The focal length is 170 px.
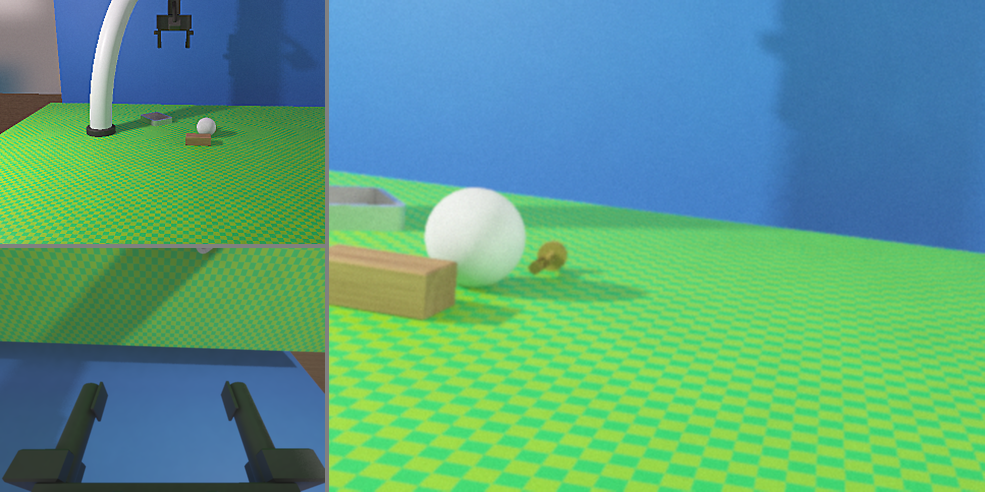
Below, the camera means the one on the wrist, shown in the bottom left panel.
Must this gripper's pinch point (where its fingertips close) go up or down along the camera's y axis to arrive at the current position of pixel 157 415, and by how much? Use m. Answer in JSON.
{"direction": "down", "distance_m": 0.112}

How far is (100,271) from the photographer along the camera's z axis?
281mm

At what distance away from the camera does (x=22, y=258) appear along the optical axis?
26.7 centimetres

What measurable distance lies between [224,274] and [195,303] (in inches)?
2.61

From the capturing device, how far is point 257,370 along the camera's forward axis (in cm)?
59.3

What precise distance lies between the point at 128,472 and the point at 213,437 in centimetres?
21.3

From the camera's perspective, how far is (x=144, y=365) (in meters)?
0.585

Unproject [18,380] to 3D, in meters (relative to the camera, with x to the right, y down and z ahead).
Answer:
(-0.440, 0.034, 0.514)

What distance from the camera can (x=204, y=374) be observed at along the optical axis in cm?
56.6

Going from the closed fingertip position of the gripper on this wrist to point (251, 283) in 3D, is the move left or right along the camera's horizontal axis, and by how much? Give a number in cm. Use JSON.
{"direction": "right", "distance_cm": 15.6}

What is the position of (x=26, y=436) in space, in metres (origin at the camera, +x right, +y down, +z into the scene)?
(-0.324, 0.160, 0.400)

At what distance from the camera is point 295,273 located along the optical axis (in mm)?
283

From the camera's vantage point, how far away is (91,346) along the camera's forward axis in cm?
64.5

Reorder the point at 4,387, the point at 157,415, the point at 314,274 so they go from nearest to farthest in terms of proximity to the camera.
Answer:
the point at 314,274 < the point at 157,415 < the point at 4,387

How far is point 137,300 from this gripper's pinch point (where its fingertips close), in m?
0.249

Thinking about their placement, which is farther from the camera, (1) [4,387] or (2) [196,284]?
(1) [4,387]

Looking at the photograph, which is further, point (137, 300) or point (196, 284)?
point (137, 300)

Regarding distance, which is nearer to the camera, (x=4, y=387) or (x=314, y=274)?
(x=314, y=274)

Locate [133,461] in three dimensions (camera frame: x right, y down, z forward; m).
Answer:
(-0.064, 0.204, 0.373)

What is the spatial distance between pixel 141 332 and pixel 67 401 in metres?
0.297

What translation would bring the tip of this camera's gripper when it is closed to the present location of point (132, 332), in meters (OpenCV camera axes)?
(-0.066, -0.096, 0.248)

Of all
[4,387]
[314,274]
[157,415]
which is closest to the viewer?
[314,274]

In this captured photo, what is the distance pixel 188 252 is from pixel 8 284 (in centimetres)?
31.6

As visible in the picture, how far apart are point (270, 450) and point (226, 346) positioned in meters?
0.348

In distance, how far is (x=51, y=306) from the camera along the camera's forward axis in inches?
12.74

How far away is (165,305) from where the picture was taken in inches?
12.73

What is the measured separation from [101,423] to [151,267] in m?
0.371
